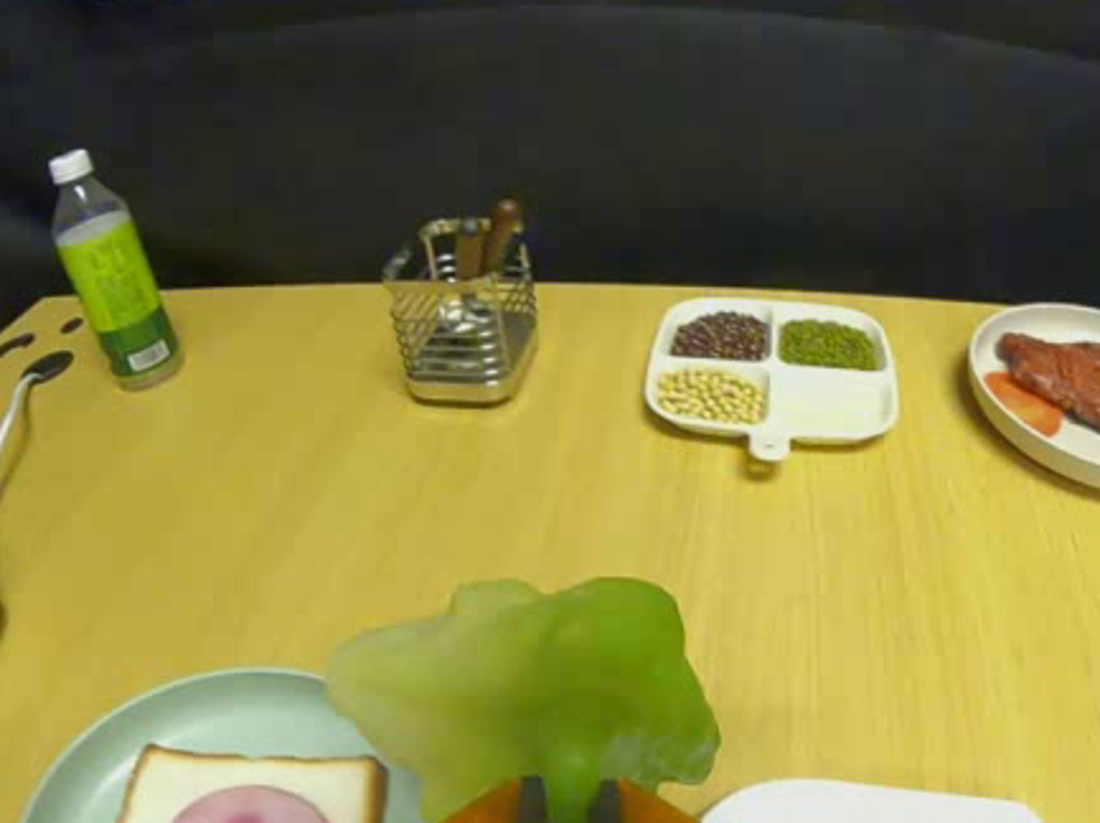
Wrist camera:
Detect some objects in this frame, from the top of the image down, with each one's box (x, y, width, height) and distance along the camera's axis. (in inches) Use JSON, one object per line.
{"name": "green plastic bottle", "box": [48, 150, 135, 239], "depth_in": 20.5}
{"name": "metal wire basket", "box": [381, 216, 158, 188], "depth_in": 20.7}
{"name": "white divided tray", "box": [643, 297, 256, 165], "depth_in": 19.5}

